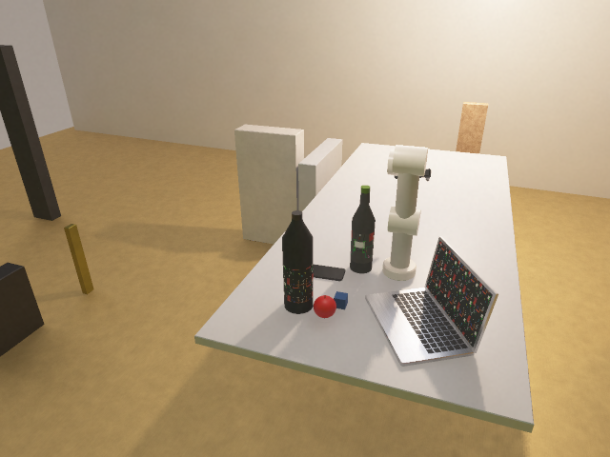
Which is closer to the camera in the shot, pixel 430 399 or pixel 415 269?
pixel 430 399

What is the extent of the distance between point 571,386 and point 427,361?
1.16 m

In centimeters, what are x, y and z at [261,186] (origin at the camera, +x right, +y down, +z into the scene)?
(-27.4, -26.8, 282.8)

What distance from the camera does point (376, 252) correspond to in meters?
1.64

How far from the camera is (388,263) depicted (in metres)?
1.51

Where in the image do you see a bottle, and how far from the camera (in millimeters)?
(297, 266), 1247 millimeters

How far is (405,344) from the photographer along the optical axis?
1.19 m

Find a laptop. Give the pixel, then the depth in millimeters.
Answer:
(437,311), 1308 millimeters

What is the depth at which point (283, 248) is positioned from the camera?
1.25m

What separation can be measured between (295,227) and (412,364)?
1.525 ft

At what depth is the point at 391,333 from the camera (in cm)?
122.6

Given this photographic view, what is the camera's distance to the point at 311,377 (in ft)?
6.39

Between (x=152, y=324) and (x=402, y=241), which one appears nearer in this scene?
(x=402, y=241)

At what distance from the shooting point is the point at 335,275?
1.49 meters

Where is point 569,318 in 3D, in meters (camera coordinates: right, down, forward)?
(1.355, 0.461, 2.290)

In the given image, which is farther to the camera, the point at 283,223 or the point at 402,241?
the point at 283,223

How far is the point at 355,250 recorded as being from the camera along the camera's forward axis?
4.874ft

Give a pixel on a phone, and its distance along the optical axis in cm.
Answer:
(329,272), 150.6 cm

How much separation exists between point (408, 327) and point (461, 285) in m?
0.19

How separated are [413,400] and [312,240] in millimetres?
479
